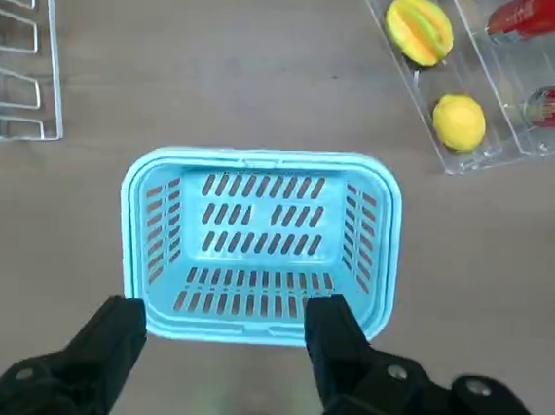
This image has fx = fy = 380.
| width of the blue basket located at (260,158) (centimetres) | 32.3 |
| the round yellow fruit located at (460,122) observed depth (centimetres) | 51.9 |
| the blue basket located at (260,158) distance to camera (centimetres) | 42.4 |
